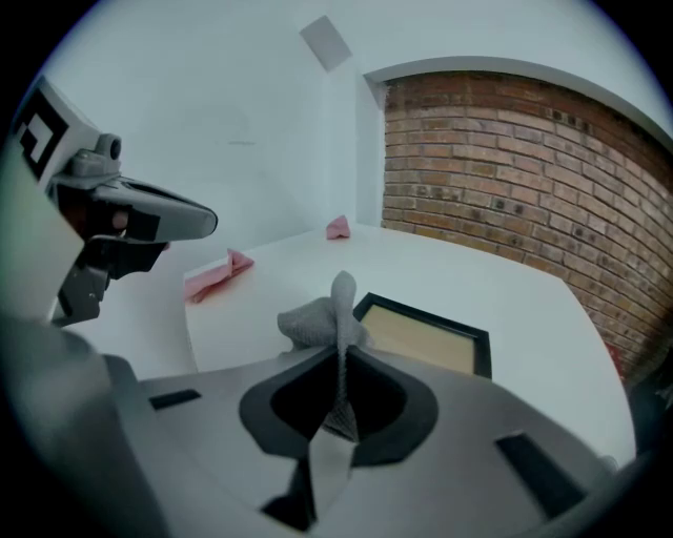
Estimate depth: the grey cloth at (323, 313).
123 millimetres.
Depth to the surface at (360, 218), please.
Roughly 670 millimetres.
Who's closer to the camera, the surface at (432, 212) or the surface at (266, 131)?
That would be the surface at (266, 131).
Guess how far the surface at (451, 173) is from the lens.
The camera is 498 millimetres from the surface at (451, 173).
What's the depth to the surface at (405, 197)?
660 millimetres, roughly.
